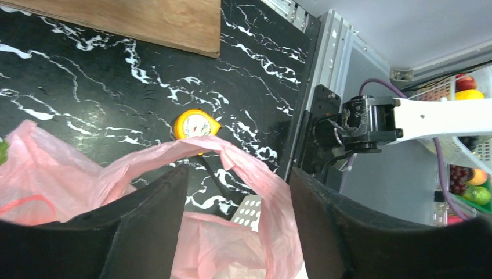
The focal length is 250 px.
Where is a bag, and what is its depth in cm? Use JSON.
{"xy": [55, 184], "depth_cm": 25.3}
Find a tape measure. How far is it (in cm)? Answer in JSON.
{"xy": [195, 124], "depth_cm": 35.3}
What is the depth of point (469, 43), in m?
0.56
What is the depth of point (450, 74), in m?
0.61
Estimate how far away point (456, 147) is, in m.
0.59
